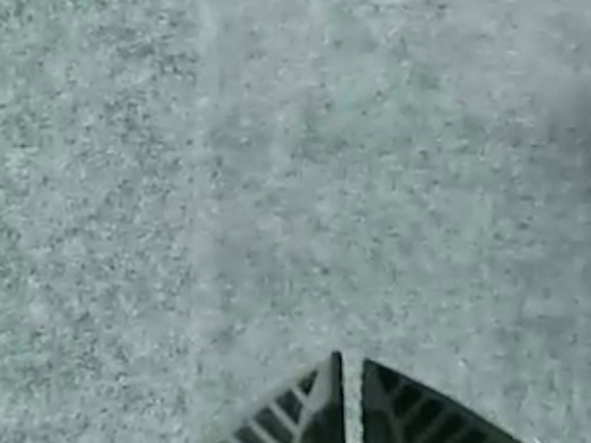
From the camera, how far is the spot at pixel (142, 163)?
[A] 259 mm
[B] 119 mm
[A]
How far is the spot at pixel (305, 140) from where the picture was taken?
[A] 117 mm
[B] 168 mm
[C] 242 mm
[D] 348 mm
[C]
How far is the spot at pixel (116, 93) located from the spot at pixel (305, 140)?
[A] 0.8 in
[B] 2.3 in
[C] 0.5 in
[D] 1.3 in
[B]
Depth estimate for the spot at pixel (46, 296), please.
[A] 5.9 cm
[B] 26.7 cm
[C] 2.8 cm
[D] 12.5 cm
[B]
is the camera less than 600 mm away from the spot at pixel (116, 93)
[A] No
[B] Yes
[B]
